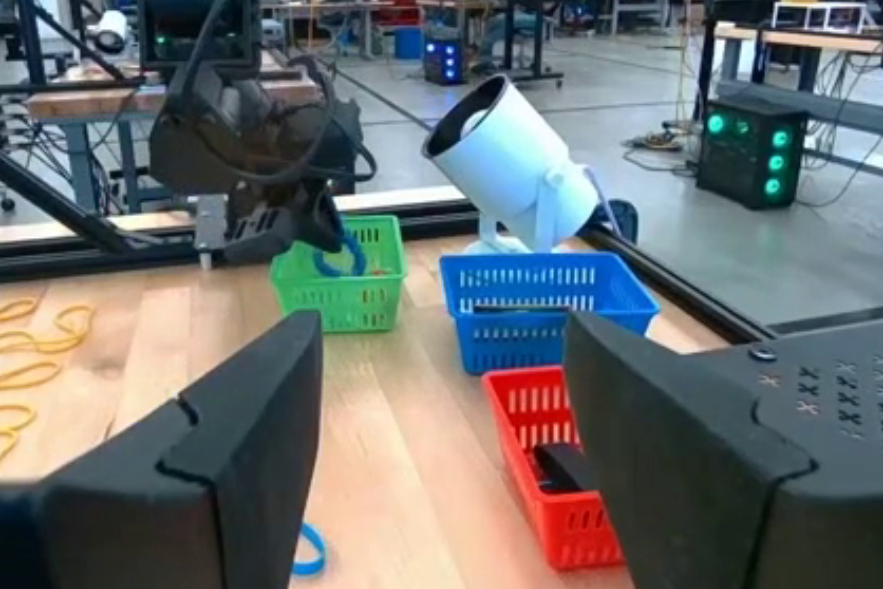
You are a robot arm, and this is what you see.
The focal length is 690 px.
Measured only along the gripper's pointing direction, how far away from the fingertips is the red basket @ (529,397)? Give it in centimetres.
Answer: Roughly 26.1 cm ahead of the tips.
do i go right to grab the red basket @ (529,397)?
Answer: yes
